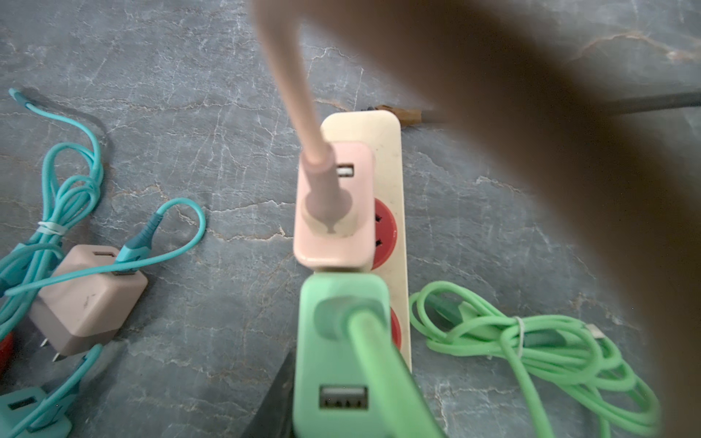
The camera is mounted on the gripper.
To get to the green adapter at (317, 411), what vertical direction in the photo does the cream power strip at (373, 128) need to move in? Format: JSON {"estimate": "down"}
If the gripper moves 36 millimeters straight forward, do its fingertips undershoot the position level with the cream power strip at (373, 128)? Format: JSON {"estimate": true}
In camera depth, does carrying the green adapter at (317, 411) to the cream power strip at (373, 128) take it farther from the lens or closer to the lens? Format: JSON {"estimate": "farther"}
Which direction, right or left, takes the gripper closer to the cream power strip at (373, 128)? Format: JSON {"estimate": "right"}
